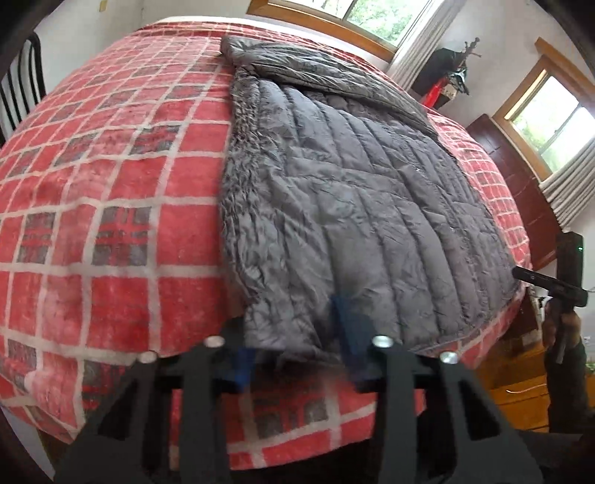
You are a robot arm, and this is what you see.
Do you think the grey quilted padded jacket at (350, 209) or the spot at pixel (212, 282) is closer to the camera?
The spot at pixel (212, 282).

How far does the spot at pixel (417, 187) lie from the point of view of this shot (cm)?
Approx. 20.8 cm.

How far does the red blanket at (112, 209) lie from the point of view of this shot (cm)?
Approx. 11.6 cm.

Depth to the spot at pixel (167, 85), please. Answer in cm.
Approx. 20.4 cm.

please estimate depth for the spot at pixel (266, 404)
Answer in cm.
Approx. 9.6 cm.

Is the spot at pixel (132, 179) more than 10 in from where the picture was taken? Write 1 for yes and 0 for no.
0

